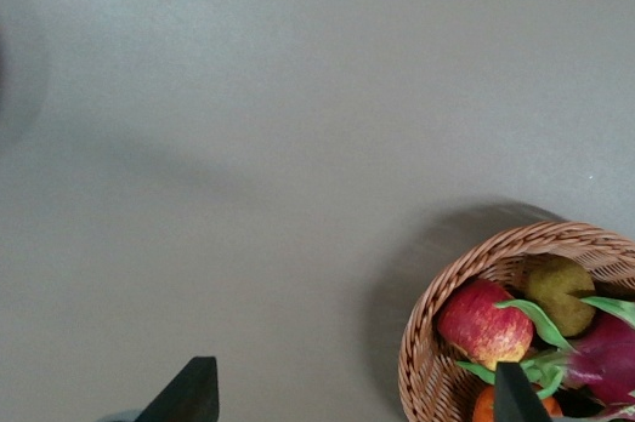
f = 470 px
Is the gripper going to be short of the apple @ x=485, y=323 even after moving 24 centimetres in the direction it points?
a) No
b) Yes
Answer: a)
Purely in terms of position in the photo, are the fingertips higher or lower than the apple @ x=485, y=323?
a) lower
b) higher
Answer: a)
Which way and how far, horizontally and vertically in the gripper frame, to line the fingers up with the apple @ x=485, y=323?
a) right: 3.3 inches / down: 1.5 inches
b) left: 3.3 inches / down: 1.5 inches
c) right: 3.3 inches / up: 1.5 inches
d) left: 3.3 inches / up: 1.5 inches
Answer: a)
